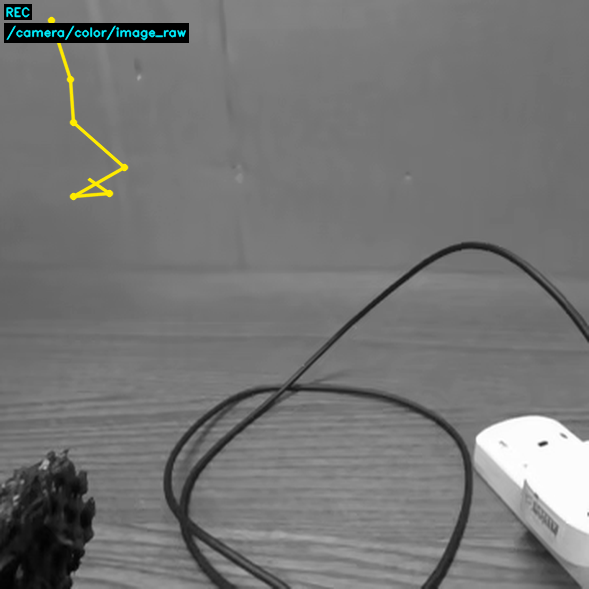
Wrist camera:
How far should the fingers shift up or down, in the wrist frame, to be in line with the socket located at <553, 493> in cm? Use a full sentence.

From the hand camera's perspective, the socket located at <553, 493> is offset from the gripper centerline by 12.8 cm down.

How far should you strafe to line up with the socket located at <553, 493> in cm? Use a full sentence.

The lateral shift required before the jaws line up with the socket located at <553, 493> is 9.9 cm to the right.

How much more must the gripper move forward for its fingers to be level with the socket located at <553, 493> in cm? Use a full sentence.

Along where the gripper points, the separation between its tips and the socket located at <553, 493> is 12.5 cm.

